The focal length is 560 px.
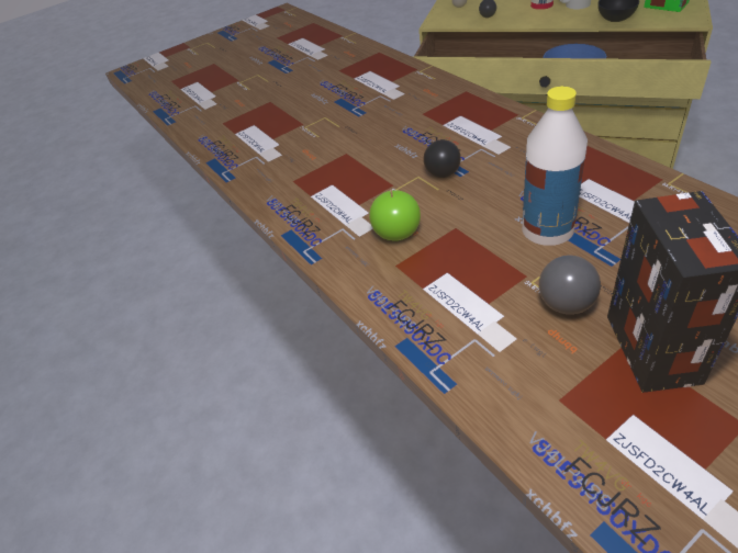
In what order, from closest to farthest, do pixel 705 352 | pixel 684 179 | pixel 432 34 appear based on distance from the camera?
pixel 705 352 < pixel 684 179 < pixel 432 34

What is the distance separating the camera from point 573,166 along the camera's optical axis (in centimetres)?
63.5

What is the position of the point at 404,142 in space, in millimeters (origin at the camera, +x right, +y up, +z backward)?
(61, 228, -941)

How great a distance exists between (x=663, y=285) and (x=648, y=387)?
0.13 m

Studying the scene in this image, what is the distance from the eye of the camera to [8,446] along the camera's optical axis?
1421 mm

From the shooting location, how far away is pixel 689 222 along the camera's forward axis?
0.48 metres

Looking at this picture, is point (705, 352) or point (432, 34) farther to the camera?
point (432, 34)

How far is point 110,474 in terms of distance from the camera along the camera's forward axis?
132.0 cm

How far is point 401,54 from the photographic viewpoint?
118.1cm

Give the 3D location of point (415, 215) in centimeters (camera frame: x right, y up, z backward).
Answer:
(6.2, 8.1, -73.6)

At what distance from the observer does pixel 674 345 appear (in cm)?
50.0

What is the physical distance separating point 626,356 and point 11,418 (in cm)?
152.9

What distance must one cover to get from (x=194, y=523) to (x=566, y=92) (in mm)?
1114

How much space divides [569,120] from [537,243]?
17.1 cm

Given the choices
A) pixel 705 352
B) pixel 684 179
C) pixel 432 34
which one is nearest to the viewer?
pixel 705 352

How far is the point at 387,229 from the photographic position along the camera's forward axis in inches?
28.86

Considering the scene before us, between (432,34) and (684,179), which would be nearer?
(684,179)

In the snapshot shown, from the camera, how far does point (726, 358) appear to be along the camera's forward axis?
567 millimetres

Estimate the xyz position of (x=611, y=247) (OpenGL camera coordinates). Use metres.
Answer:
(0.308, 0.037, -0.700)

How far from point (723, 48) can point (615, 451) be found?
7.942ft

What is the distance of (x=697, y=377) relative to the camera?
0.54 meters

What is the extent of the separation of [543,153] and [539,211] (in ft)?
0.27
